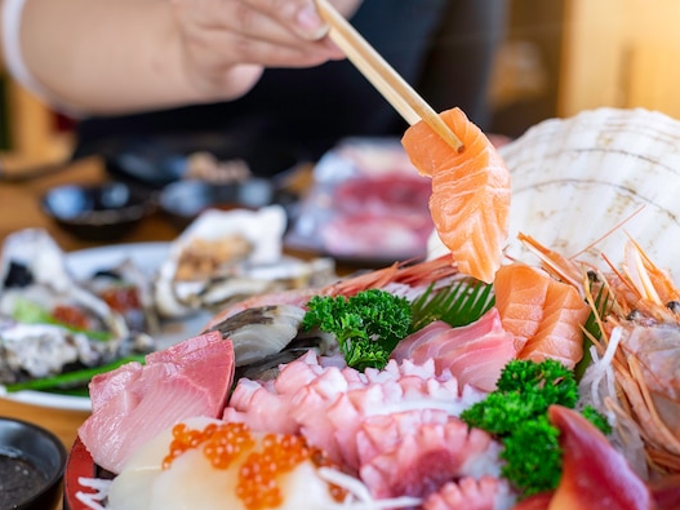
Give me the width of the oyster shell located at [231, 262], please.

56mm

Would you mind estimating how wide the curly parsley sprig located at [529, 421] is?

52mm

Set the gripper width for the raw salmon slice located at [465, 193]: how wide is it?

33mm

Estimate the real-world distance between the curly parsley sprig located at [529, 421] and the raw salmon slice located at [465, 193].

107mm

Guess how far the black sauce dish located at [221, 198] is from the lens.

1031mm

